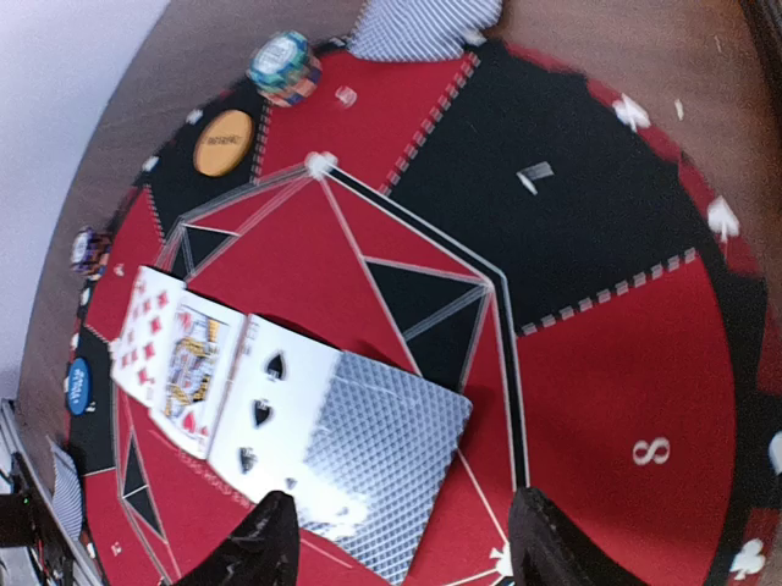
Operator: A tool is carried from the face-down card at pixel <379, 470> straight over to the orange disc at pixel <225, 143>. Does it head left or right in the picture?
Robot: left
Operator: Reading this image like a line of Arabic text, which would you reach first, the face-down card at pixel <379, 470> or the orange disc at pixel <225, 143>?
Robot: the face-down card
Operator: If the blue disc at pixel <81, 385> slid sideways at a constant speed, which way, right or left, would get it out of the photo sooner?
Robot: left
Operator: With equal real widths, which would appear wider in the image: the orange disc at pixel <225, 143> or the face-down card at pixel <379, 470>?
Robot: the face-down card
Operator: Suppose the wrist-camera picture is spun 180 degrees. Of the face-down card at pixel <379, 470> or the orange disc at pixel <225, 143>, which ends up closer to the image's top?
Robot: the face-down card
